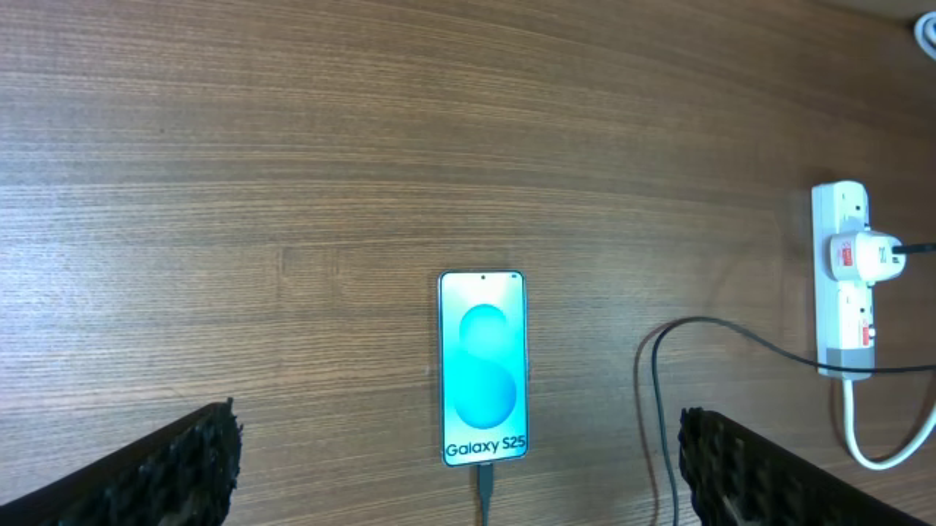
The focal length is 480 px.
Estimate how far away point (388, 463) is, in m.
0.343
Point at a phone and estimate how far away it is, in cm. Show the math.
Position in the image: (483, 297)
Edges: (481, 271), (485, 460)
Span in pixels = √((485 − 481)² + (460 − 271)²) = 189 px
Physical span ≈ 14.3 cm
Depth = focal length × physical span / span in pixels = 480 × 14.3 / 189 = 36.3 cm
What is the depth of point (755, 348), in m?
0.470
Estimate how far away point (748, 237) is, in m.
0.475
